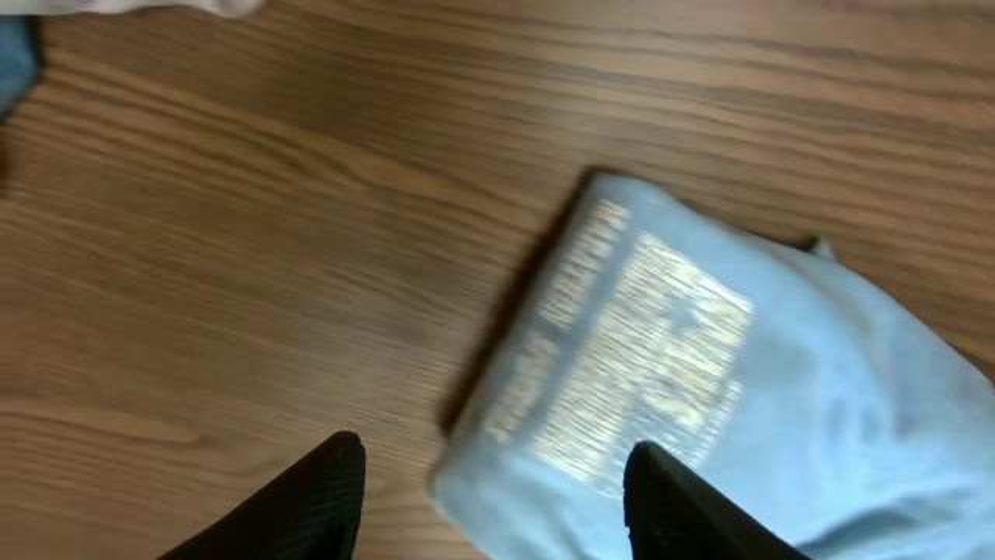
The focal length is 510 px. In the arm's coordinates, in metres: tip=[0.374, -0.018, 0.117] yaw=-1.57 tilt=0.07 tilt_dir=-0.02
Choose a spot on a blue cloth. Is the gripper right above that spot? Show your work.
Blue cloth: at (703, 341)
Where the gripper would land: (497, 251)
Gap right in the picture ~ 0.075 m
Gap up in the picture ~ -0.021 m
Picture right, in the arm's axes = (cos(yaw), sin(yaw)) = (cos(-1.57), sin(-1.57)) = (0.001, -1.000)
Picture up, in the arm's axes = (-sin(yaw), cos(yaw)) = (1.000, 0.001)
Move = gap right * picture right + gap up * picture up = 0.075 * (0.001, -1.000) + (-0.021) * (1.000, 0.001) = (-0.021, -0.075) m
Goal = tip + move = (0.374, -0.018) + (-0.021, -0.075) = (0.353, -0.093) m
Length of the move = sqrt((-0.021)**2 + (-0.075)**2) = 0.078 m
Lined up (within 0.02 m)? 0.078 >= 0.02, so no
